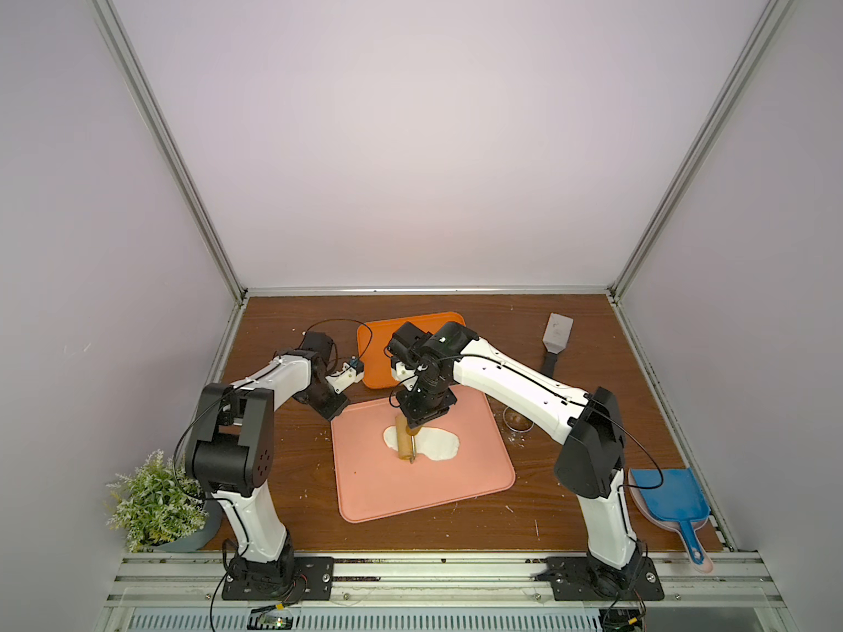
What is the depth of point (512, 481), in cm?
85.0
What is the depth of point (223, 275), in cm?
118.8
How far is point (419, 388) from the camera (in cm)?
70.3
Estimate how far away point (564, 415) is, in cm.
50.4
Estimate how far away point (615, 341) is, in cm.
112.5
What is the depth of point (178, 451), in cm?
48.0
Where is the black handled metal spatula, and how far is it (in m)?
(555, 338), 1.124 m
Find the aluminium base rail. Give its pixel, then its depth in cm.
(185, 592), 74.6 cm
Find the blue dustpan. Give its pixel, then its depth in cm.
(681, 505), 82.1 cm
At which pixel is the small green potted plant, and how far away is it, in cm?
(155, 506), 67.5 cm
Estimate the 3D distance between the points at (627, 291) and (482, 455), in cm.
73.8
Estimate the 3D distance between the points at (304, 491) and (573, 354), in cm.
76.9
